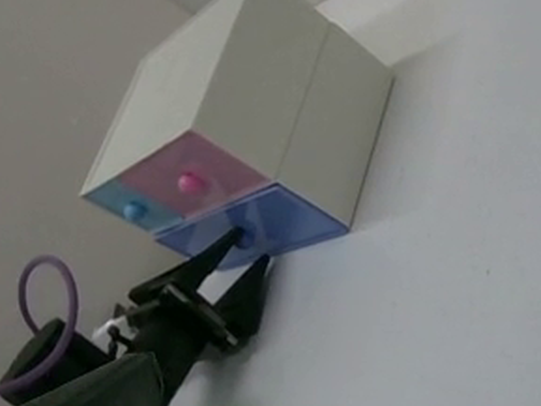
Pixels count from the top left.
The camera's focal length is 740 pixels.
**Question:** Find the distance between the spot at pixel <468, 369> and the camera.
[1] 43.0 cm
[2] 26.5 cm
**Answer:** 1

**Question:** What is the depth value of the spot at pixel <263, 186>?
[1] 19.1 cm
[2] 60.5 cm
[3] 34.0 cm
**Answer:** 2

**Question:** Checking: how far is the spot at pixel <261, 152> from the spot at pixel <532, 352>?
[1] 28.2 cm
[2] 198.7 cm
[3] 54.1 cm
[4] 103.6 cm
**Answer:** 1

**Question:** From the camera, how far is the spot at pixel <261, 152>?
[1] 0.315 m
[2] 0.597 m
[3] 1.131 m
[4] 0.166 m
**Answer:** 2

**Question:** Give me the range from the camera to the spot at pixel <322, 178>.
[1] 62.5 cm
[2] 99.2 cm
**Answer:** 1

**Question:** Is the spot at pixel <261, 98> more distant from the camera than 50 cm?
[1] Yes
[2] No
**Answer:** 1

